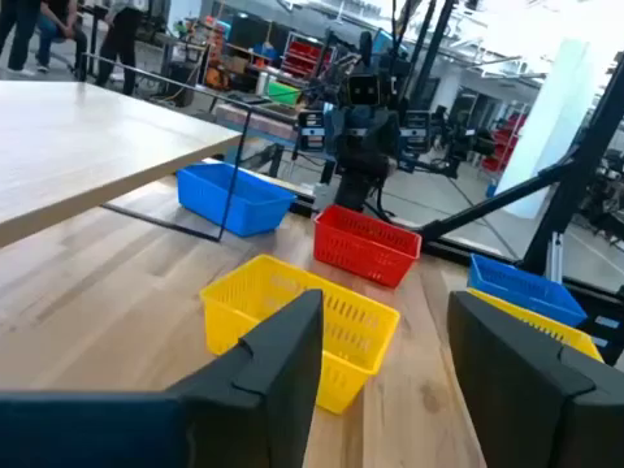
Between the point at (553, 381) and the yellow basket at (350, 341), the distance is 36.8 cm.
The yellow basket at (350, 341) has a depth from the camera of 41.7 cm.
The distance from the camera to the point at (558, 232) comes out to 72.5 cm.
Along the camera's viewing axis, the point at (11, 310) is 35.4 cm out.
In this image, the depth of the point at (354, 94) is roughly 57.6 cm.
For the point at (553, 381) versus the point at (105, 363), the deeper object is the point at (105, 363).
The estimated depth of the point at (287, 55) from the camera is 336.3 cm.
